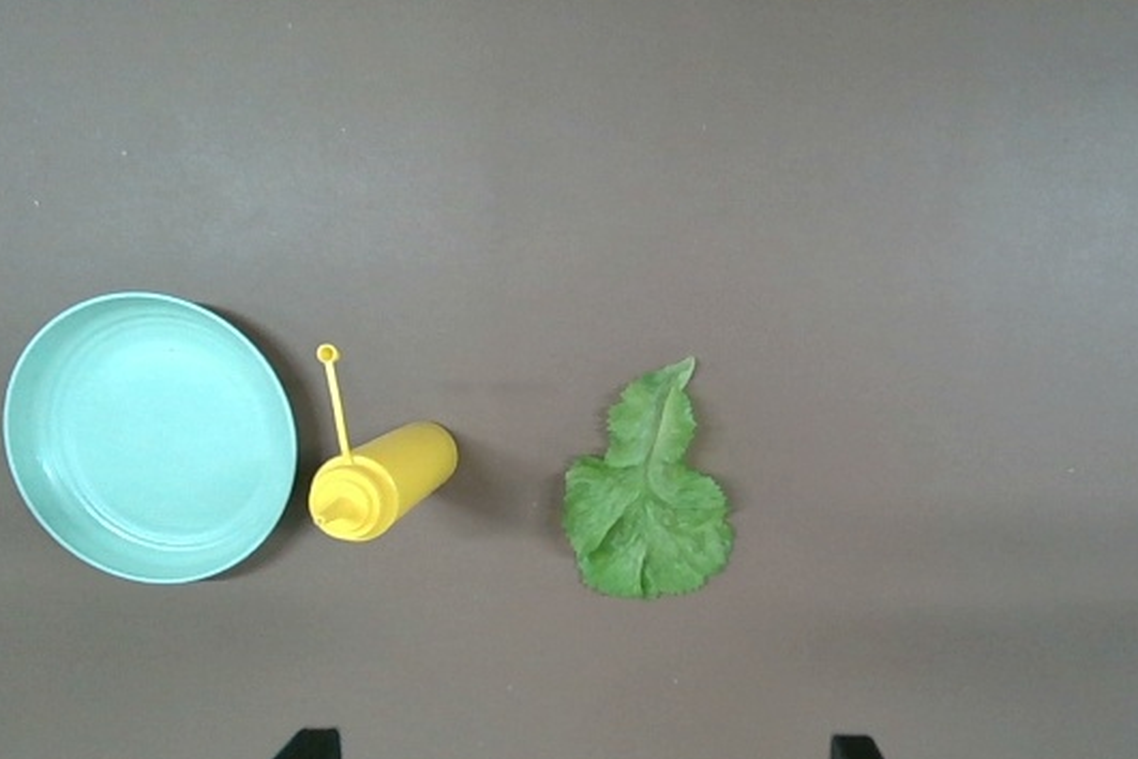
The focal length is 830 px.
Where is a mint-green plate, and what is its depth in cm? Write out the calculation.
Position in the image: (151, 425)
Edges: (42, 330), (258, 545)
Span in pixels = √((258 − 42)² + (545 − 330)²) = 305 px
Real span ≈ 19.9 cm
Distance = focal length × real span / span in pixels = 830 × 19.9 / 305 = 54.2 cm
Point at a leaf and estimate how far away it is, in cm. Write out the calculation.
Position in the image: (646, 522)
Edges: (619, 401), (665, 593)
Span in pixels = √((665 − 619)² + (593 − 401)²) = 197 px
Real span ≈ 14.0 cm
Distance = focal length × real span / span in pixels = 830 × 14.0 / 197 = 59.0 cm
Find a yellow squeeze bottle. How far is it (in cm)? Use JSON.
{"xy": [365, 489], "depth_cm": 43.0}
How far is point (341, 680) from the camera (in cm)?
60.8
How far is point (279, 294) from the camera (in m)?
0.562
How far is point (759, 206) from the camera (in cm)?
54.8
